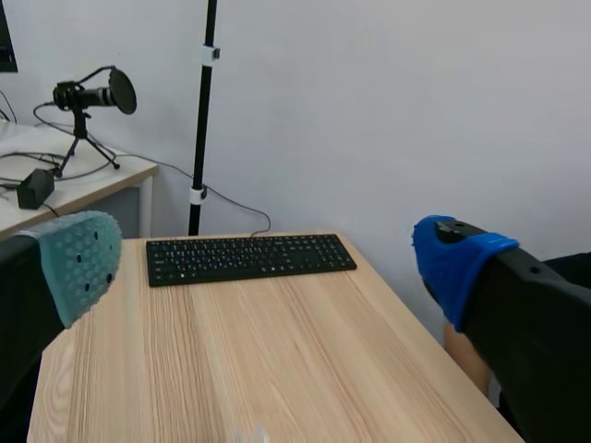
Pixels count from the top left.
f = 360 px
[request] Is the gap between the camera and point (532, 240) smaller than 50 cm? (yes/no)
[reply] No.
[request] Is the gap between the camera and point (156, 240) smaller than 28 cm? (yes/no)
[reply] No.
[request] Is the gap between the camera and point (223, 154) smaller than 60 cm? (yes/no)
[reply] No.
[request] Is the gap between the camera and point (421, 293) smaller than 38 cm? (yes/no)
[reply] No.
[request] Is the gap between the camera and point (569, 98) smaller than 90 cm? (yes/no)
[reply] Yes.
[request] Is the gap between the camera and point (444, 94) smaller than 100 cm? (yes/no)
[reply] Yes.
